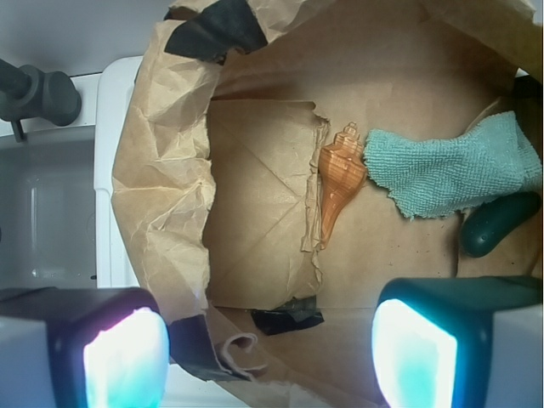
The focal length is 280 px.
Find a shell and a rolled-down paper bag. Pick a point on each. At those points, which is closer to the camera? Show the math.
Shell: pixel (340, 174), depth ≈ 17.9 cm
Rolled-down paper bag: pixel (161, 195), depth ≈ 11.1 cm
Comparison: 11.1 < 17.9
Closer to the camera: rolled-down paper bag
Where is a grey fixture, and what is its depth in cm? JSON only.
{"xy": [39, 93], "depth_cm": 20.5}
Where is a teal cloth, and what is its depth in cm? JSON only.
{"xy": [451, 166], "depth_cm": 16.5}
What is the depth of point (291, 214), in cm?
20.2
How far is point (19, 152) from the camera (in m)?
0.261
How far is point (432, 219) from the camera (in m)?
0.198
